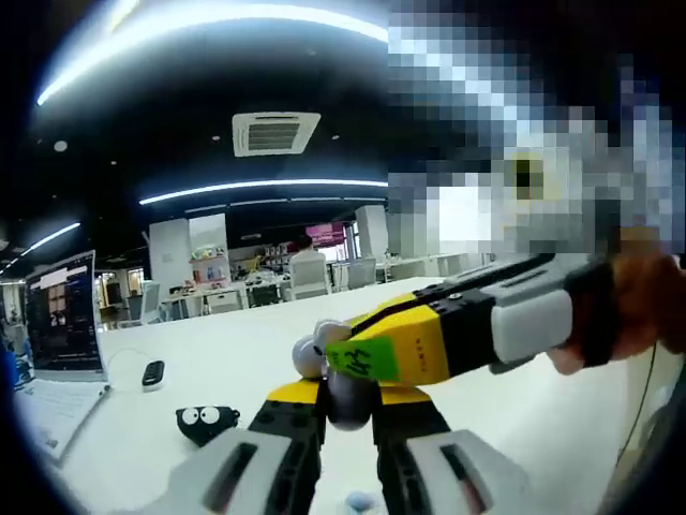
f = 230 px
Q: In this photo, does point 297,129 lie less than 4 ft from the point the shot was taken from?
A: nope
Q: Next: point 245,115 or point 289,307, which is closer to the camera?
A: point 289,307
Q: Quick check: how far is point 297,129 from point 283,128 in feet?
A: 0.5 ft
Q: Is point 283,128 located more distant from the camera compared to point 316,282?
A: nope
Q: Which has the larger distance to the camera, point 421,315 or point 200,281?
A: point 200,281
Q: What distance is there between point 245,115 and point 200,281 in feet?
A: 9.1 ft
